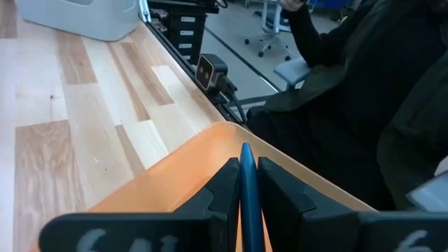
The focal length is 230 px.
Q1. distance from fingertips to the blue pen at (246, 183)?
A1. 1.7cm.

